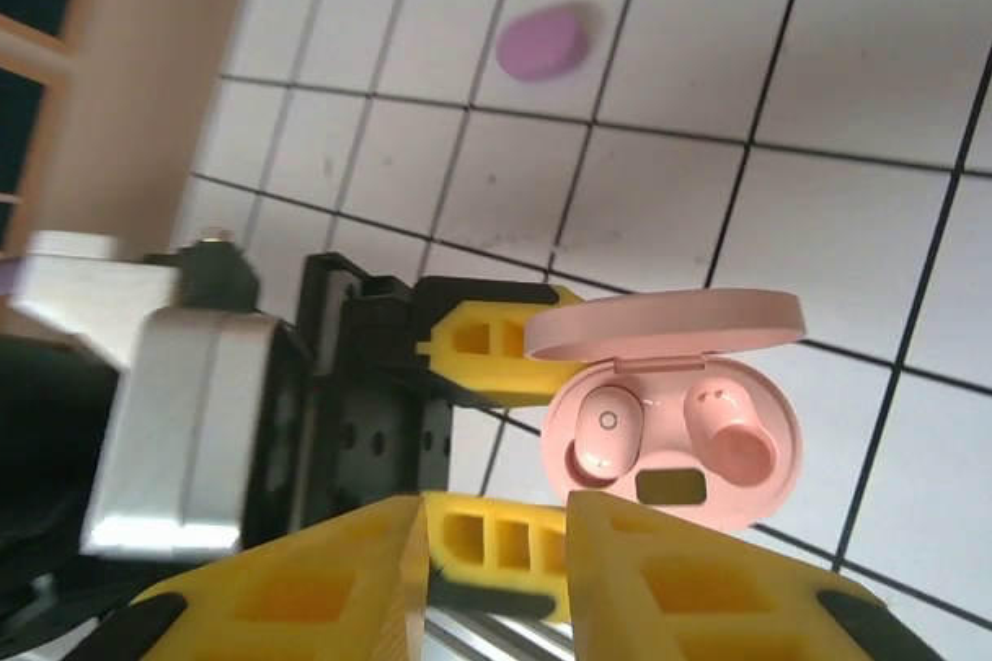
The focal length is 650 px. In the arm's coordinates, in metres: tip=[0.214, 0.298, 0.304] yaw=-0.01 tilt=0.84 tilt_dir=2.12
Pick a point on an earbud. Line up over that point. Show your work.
Earbud: pixel (602, 433)
Going straight down, the gripper lands at: (645, 489)
Gap right in the picture ≈ -0.007 m
Gap up in the picture ≈ 0.013 m
Picture right, in the arm's axes = (cos(yaw), sin(yaw)) = (cos(-0.01), sin(-0.01)) = (1.000, -0.010)
Picture up, in the arm's axes = (-sin(yaw), cos(yaw)) = (0.010, 1.000)
Move = gap right · picture right + gap up · picture up = -0.007 · (1.000, -0.010) + 0.013 · (0.010, 1.000) = (-0.007, 0.013) m
New position = tip + move = (0.214, 0.298) + (-0.007, 0.013) = (0.207, 0.311) m
Length of the move = √((-0.007)² + 0.013²) = 0.015 m
Already lined up (within 0.02 m)? 0.015 < 0.02, so yes
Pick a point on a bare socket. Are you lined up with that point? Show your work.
Bare socket: pixel (736, 438)
Going straight down, the gripper lands at: (645, 489)
Gap right in the picture ≈ 0.019 m
Gap up in the picture ≈ 0.011 m
Picture right, in the arm's axes = (cos(yaw), sin(yaw)) = (cos(-0.01), sin(-0.01)) = (1.000, -0.010)
Picture up, in the arm's axes = (-sin(yaw), cos(yaw)) = (0.010, 1.000)
Move = gap right · picture right + gap up · picture up = 0.019 · (1.000, -0.010) + 0.011 · (0.010, 1.000) = (0.019, 0.011) m
New position = tip + move = (0.214, 0.298) + (0.019, 0.011) = (0.233, 0.309) m
Length of the move = √(0.019² + 0.011²) = 0.022 m
Lined up (within 0.02 m)? 0.022 ≥ 0.02, so no
